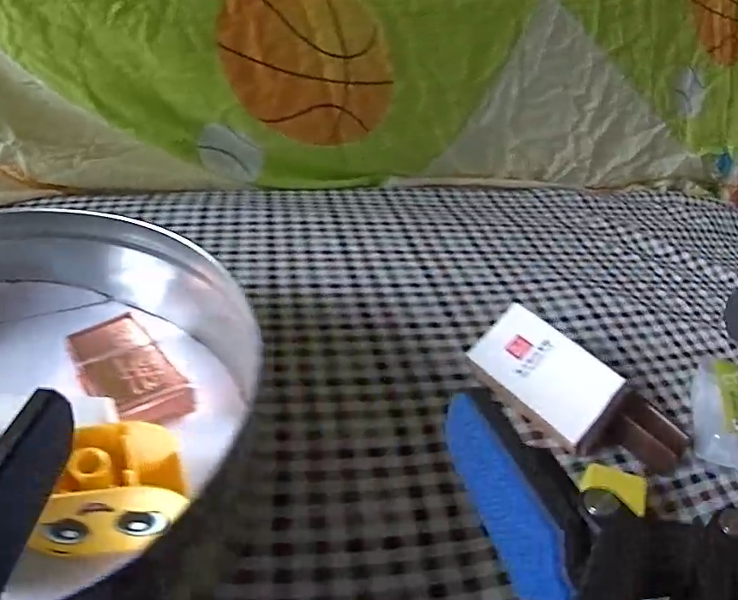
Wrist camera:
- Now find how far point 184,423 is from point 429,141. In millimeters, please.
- approx 365 mm
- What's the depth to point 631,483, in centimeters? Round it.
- Roughly 19 cm.
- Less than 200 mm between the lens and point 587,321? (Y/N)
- N.
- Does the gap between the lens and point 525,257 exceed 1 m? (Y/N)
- N.
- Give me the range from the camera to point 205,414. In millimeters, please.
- Close to 221 mm.
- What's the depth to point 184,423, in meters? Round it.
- Depth: 0.21 m.
